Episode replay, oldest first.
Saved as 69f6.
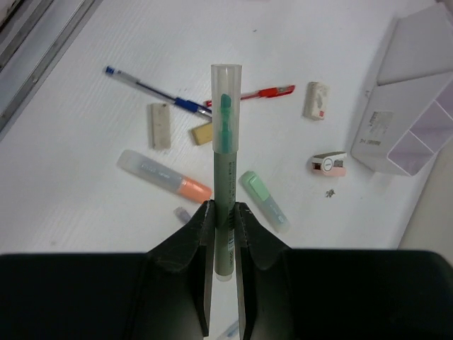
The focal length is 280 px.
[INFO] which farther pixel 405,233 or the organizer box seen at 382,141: Pixel 405,233.
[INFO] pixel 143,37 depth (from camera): 32.3 cm.
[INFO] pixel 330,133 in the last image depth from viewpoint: 47.7 cm.
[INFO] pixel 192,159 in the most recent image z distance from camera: 36.6 cm.
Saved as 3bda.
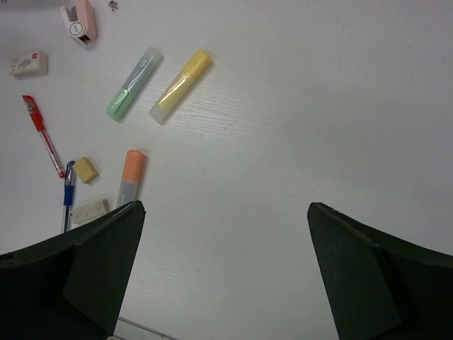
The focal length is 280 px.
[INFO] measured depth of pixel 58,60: 43.3 cm.
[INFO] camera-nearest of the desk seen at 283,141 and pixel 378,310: Pixel 378,310.
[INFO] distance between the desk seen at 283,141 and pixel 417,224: 19.1 cm.
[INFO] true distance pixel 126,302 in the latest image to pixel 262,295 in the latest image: 18.3 cm.
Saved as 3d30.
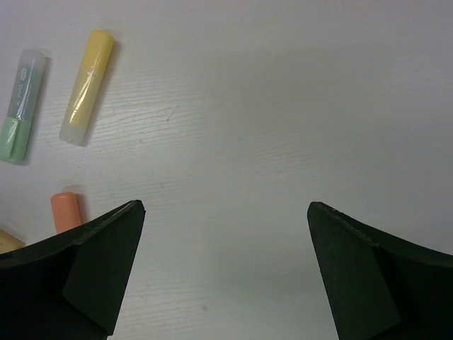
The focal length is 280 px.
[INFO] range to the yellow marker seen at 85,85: 27.6 cm.
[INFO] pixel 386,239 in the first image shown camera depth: 58.0 cm.
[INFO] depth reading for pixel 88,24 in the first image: 29.6 cm.
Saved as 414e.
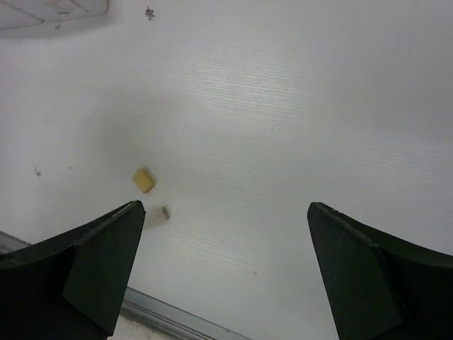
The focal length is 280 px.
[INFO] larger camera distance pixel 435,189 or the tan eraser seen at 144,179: The tan eraser seen at 144,179.
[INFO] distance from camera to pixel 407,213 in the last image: 31.5 cm.
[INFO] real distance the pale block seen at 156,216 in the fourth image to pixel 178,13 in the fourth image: 30.6 cm.
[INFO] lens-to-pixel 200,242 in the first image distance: 8.9 cm.
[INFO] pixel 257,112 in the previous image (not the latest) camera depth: 28.6 cm.
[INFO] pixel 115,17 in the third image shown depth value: 29.3 cm.
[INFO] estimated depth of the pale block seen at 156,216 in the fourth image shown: 42.0 cm.
